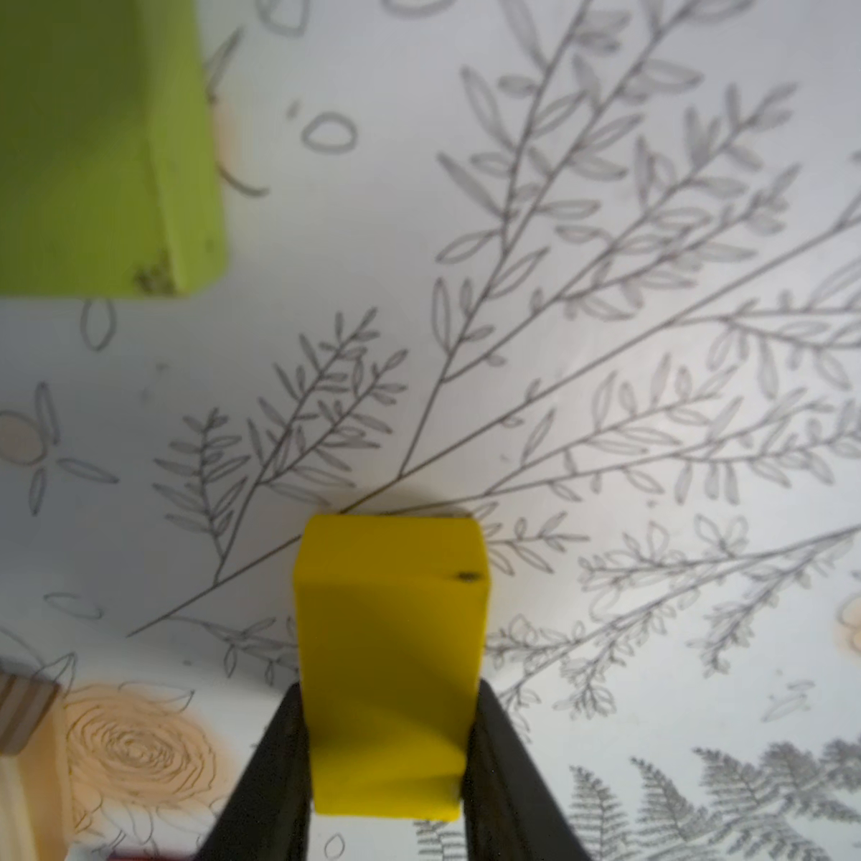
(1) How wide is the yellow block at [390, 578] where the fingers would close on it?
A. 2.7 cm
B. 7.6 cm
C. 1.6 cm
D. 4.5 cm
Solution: A.
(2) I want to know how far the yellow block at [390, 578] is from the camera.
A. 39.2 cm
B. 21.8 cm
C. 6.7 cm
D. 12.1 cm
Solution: C.
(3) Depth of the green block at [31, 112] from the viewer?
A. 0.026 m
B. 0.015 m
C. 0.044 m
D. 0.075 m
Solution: C.
